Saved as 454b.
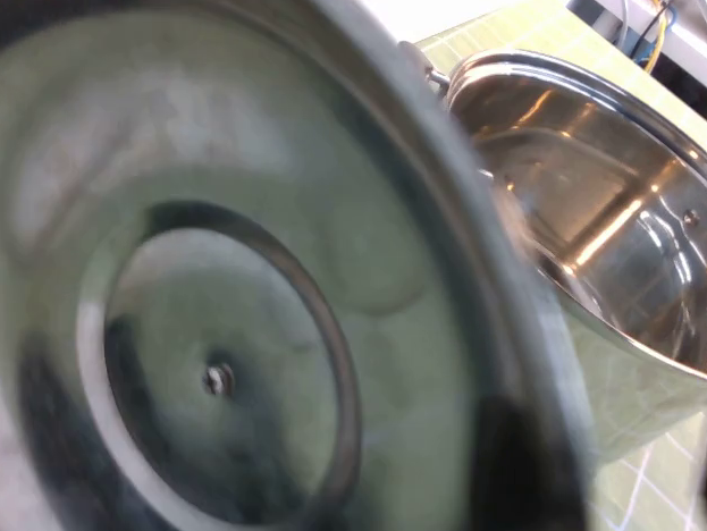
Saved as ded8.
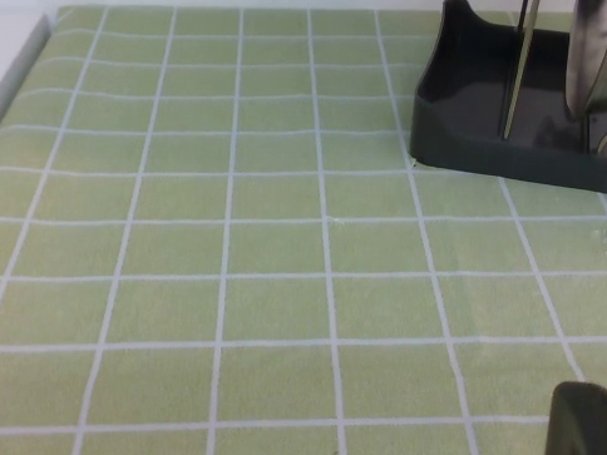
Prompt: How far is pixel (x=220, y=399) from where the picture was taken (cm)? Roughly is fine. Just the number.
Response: 30

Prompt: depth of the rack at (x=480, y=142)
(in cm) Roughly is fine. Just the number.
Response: 39

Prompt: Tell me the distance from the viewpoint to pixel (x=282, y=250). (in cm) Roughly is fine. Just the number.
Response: 36

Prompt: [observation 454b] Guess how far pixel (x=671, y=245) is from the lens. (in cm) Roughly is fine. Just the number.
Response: 46

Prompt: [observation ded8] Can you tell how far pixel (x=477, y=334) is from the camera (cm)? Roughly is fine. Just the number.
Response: 32

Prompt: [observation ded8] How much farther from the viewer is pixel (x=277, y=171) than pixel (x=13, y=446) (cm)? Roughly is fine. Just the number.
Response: 13

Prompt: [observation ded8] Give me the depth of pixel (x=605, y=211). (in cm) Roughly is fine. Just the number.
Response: 39

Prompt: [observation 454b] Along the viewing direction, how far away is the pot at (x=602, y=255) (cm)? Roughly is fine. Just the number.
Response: 50

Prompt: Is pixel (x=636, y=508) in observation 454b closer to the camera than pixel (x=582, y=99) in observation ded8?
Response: No.

